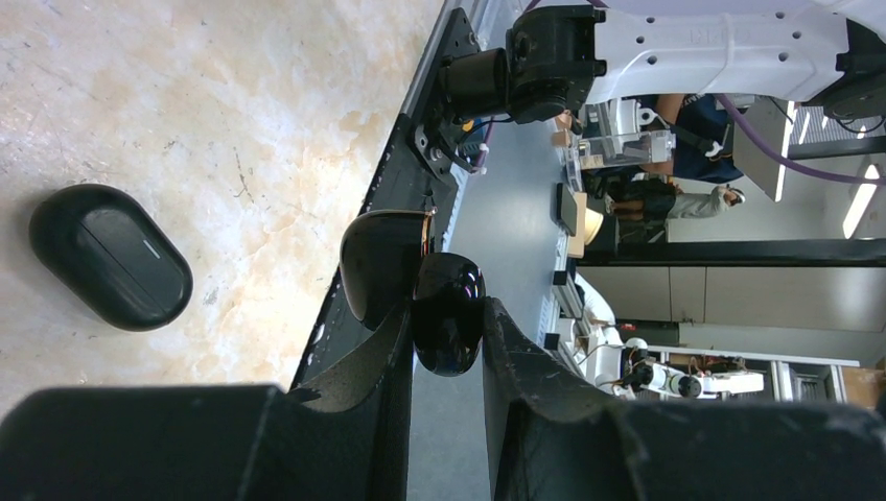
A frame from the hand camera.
**Question:** In terms of distance to the camera, which is greater: the glossy black earbud at x=450, y=286 or the charging case?
**Answer:** The charging case.

**Question:** Measure longest side of the glossy black earbud at x=450, y=286.
**Answer:** Approx. 37 mm.

**Question:** How wide is the glossy black earbud at x=450, y=286, for grasping purposes?
**Answer:** Approx. 21 mm.

